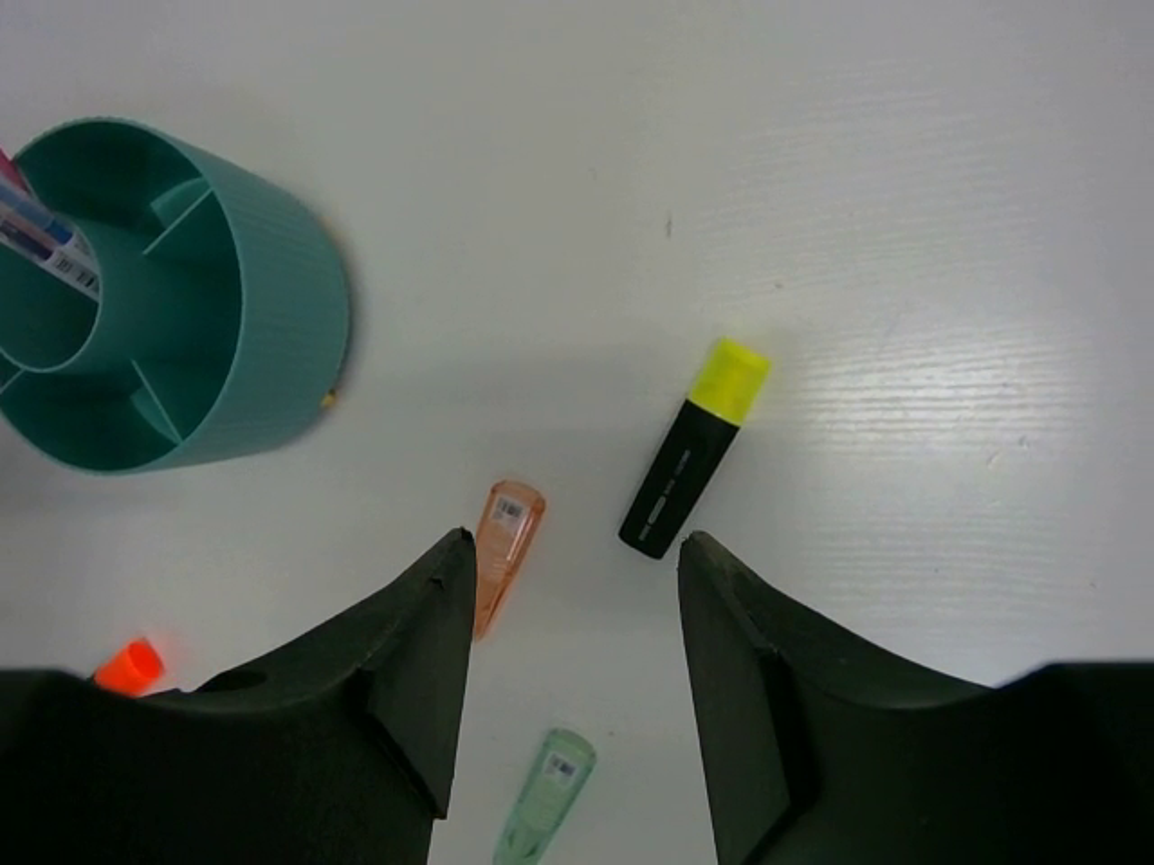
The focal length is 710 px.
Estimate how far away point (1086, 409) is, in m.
0.292
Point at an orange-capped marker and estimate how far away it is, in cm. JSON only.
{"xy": [134, 667], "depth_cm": 40.1}
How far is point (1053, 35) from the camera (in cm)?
28.7
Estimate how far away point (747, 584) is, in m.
0.110
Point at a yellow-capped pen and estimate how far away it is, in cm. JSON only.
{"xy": [723, 395], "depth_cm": 31.2}
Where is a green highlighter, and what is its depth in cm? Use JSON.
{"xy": [563, 766], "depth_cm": 34.6}
